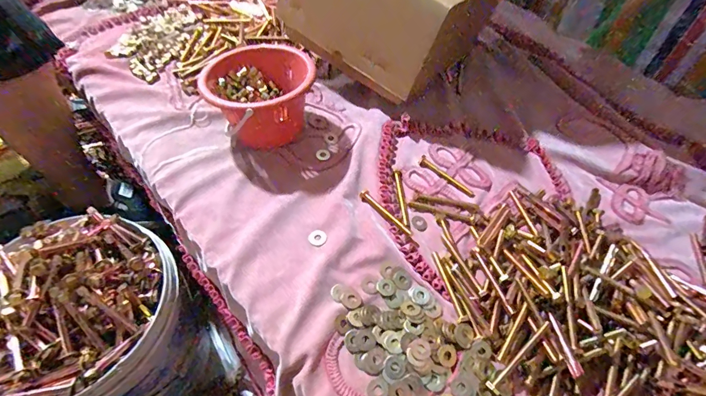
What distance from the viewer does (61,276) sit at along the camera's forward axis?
539 mm

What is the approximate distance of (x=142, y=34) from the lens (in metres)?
0.786

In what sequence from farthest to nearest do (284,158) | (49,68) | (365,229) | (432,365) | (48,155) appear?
1. (48,155)
2. (49,68)
3. (284,158)
4. (365,229)
5. (432,365)

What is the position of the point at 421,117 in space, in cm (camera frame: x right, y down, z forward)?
(12.5, -14.8, 68.9)

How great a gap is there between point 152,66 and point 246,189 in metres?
0.362

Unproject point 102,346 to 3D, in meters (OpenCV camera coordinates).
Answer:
(-0.360, 0.214, 0.543)

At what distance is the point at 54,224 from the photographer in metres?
0.628

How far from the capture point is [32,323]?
20.55 inches

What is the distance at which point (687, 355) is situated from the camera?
44.9cm

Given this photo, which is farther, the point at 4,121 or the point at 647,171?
the point at 4,121

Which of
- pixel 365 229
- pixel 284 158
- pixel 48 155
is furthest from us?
pixel 48 155

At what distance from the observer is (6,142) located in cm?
75.7

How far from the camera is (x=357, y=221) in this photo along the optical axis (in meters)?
0.557

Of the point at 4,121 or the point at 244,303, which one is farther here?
the point at 4,121

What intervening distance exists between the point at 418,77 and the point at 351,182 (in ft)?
0.730

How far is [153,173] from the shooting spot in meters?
0.600

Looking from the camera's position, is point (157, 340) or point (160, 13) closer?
point (157, 340)

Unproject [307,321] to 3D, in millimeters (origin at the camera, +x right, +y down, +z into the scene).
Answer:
(-57, 153, 466)

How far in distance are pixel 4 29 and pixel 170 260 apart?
0.456 metres

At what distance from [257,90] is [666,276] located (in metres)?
0.701

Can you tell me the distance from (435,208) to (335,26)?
1.207ft

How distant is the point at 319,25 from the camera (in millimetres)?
675

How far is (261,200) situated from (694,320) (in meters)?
0.590
